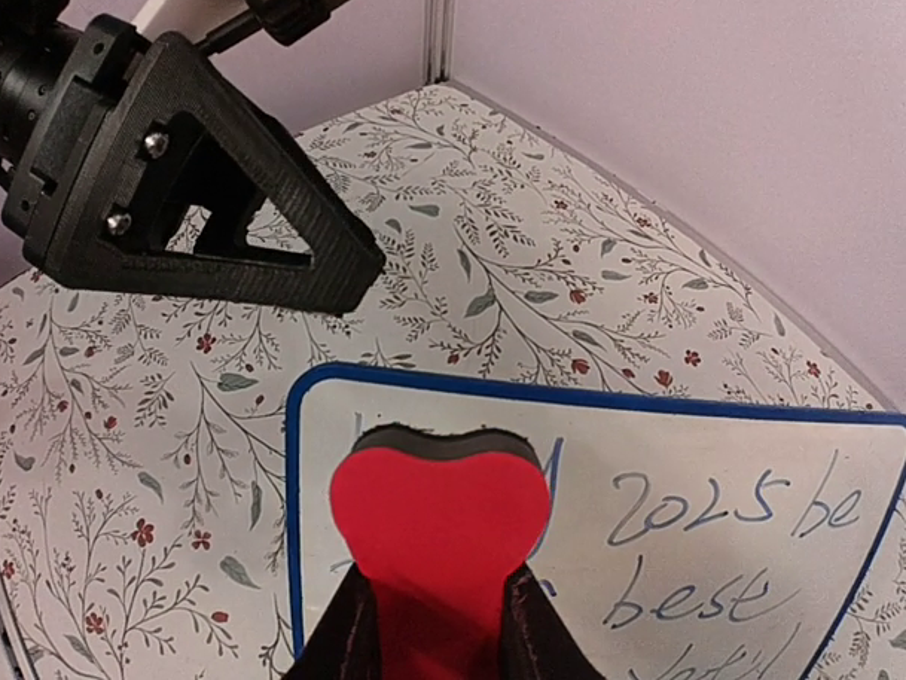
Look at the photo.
Query: Moving sideways at a steady speed, the whiteboard located at (x=716, y=531) would exit the picture quickest by heading which way, left or right?
Result: right
Query: Suppose the picture is rotated 270 degrees counterclockwise. Is the whiteboard located at (x=716, y=531) then in the bottom or top half?
Result: bottom
